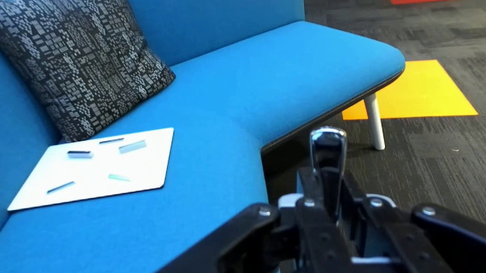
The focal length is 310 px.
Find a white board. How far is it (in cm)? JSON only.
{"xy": [101, 166], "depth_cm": 68.7}
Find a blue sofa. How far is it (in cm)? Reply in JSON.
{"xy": [221, 171], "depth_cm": 64.5}
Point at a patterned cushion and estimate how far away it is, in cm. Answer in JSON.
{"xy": [81, 64], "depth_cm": 77.3}
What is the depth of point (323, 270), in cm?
8.2
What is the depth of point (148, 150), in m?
0.713
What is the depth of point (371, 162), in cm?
127.2
